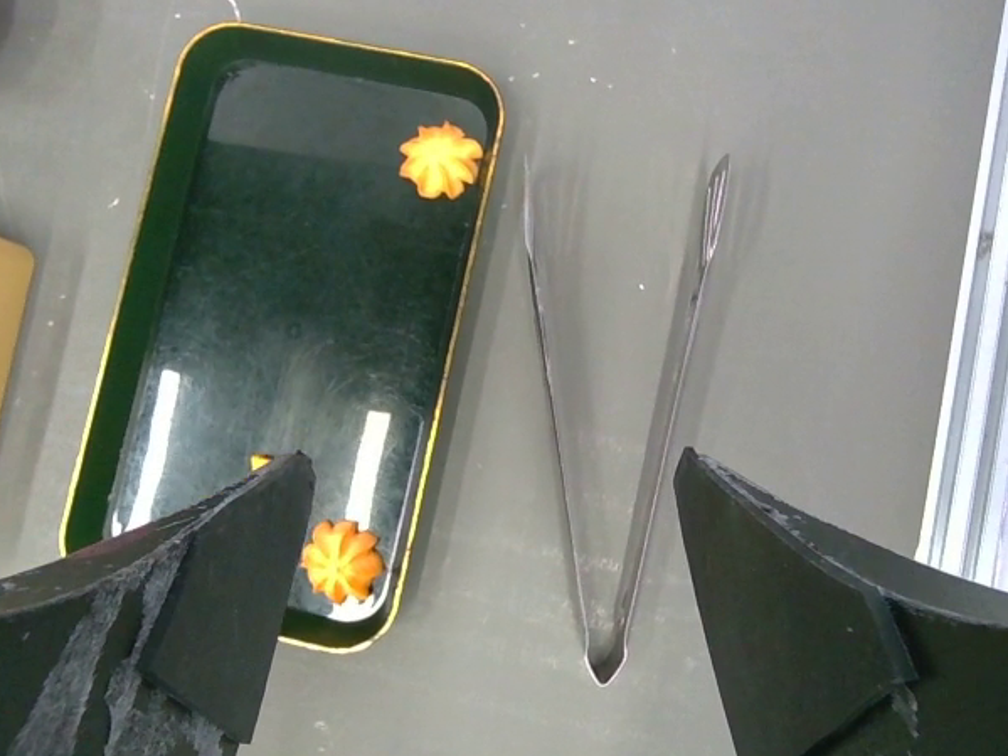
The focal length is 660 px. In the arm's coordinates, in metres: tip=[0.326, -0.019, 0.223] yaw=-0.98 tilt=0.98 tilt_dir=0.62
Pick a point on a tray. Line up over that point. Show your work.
Tray: pixel (275, 290)
Going straight down, the gripper lands at: (510, 459)
Gap right in the picture ≈ -0.131 m
Gap up in the picture ≈ 0.092 m
Picture right, in the arm's axes = (cos(yaw), sin(yaw)) = (cos(-0.98), sin(-0.98)) = (0.557, -0.830)
Picture up, in the arm's axes = (-sin(yaw), cos(yaw)) = (0.830, 0.557)
Move = gap right × picture right + gap up × picture up = -0.131 × (0.557, -0.830) + 0.092 × (0.830, 0.557) = (0.003, 0.160) m
Target = tip + move = (0.326, -0.019) + (0.003, 0.160) = (0.329, 0.141) m
Distance to move = √(0.003² + 0.160²) = 0.160 m
Lined up already (within 0.02 m)? 0.160 ≥ 0.02, so no
